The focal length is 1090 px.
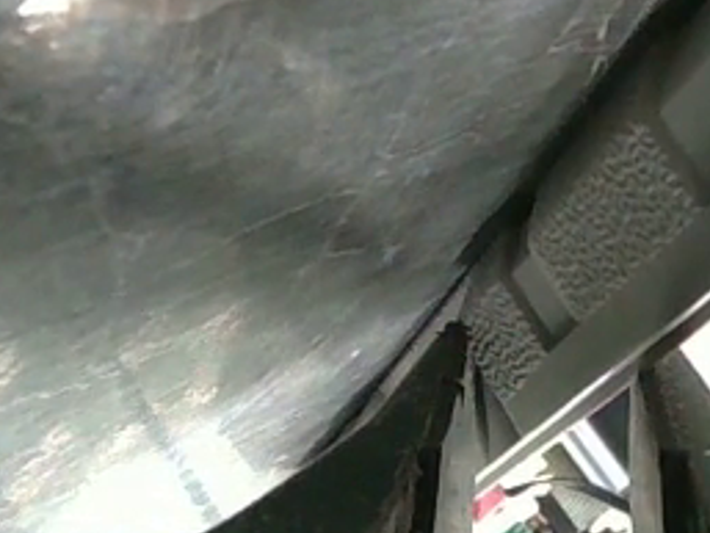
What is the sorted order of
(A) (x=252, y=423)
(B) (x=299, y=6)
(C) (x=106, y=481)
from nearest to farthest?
(B) (x=299, y=6) < (C) (x=106, y=481) < (A) (x=252, y=423)

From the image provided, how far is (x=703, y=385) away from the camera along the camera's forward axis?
0.11 meters

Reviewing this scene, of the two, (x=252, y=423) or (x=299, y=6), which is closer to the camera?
(x=299, y=6)

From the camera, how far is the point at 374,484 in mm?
90

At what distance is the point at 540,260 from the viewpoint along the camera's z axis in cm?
12.0

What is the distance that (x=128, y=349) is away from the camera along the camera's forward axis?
0.305 ft

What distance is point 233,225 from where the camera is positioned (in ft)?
0.27

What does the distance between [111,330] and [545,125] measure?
0.05 metres

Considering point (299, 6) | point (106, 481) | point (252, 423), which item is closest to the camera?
point (299, 6)

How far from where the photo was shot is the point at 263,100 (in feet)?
0.22

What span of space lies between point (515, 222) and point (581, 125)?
0.088ft

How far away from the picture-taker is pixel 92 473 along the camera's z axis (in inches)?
4.87

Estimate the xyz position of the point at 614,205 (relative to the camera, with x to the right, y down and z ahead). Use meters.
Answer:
(0.026, -0.006, 0.107)

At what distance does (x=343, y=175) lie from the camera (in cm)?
8.7

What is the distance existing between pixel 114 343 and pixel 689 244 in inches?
2.00

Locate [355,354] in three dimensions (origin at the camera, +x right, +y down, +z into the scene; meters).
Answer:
(0.001, 0.012, 0.157)

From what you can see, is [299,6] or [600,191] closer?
[299,6]

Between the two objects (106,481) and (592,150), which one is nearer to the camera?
(592,150)

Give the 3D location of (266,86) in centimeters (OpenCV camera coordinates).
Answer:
(-0.5, -1.1, 6.5)

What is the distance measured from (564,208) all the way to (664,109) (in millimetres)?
19

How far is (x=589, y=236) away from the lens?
4.39 inches

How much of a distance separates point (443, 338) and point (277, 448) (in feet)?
0.20

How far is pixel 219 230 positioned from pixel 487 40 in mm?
24
